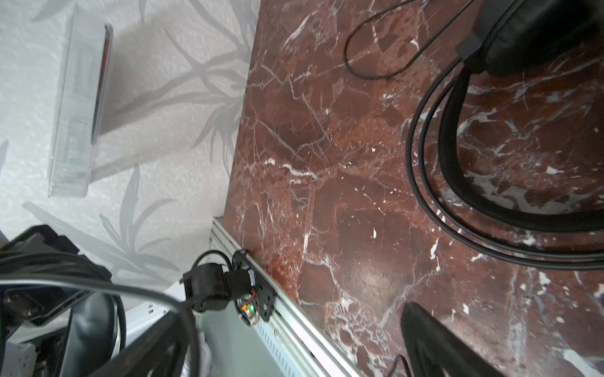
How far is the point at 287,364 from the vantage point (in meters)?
0.411

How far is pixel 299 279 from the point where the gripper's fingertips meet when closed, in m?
0.333

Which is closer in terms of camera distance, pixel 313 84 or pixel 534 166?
pixel 534 166

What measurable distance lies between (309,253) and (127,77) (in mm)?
620

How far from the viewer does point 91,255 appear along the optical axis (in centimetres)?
58.9

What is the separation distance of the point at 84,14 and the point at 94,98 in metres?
0.167

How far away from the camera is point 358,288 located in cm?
31.3

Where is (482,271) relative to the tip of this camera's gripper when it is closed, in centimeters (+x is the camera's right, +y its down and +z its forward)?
(18.9, 2.5, 11.7)

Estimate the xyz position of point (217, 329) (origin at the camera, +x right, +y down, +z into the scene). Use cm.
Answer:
(-24.0, 40.7, 66.4)

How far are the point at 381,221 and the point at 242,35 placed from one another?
71.4cm

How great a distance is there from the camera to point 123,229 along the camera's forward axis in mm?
621

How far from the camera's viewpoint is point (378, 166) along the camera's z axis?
1.001 feet

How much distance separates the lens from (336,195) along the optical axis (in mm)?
359

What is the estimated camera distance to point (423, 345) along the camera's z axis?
7.8 cm

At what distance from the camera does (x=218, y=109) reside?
70.3cm

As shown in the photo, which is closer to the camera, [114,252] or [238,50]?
[114,252]

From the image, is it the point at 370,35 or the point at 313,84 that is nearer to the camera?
the point at 370,35

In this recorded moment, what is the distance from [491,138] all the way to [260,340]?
0.536 m

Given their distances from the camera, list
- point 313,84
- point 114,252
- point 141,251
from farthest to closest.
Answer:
point 141,251, point 114,252, point 313,84

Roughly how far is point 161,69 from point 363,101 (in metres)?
0.570

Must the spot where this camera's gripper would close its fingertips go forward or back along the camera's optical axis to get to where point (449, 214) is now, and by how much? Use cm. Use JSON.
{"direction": "forward", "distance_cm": 13.8}

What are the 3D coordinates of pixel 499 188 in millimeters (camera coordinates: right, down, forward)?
(201, -2, 207)

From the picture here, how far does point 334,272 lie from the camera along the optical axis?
34.8 cm

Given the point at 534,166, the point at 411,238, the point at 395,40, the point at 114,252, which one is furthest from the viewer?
the point at 114,252

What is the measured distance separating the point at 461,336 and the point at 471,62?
24.9cm

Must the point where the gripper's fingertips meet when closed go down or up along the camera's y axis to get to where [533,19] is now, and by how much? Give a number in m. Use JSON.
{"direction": "up", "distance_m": 0.156}

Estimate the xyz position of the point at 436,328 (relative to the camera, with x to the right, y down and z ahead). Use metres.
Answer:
(0.049, 0.045, 0.073)
